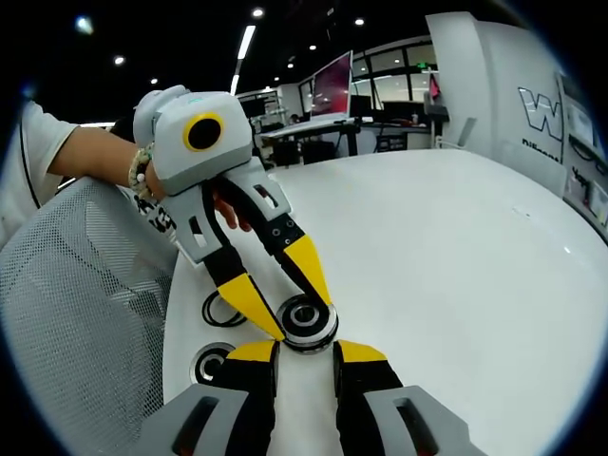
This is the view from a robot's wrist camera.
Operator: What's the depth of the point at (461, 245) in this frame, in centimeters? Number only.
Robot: 17.3
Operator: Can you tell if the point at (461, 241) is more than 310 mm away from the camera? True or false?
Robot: False
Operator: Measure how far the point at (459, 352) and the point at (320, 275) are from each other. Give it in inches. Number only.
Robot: 4.6
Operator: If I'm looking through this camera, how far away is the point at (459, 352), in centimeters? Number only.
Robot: 9.2
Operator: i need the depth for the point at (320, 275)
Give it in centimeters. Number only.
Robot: 12.9
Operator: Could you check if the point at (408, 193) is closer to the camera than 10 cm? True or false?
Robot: False
